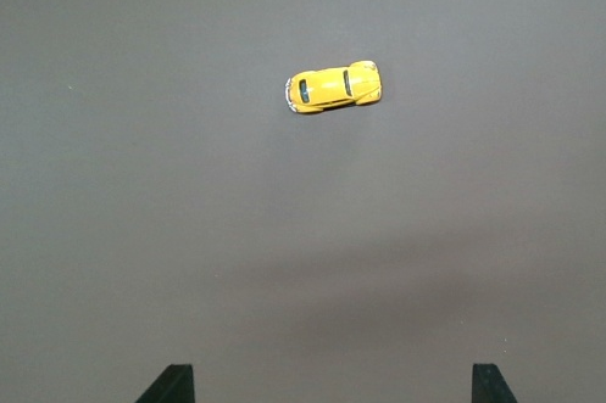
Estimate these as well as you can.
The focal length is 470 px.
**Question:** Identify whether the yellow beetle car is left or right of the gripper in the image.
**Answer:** left

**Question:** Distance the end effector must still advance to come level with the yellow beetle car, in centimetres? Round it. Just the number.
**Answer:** 38

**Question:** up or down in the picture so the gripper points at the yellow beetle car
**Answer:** up

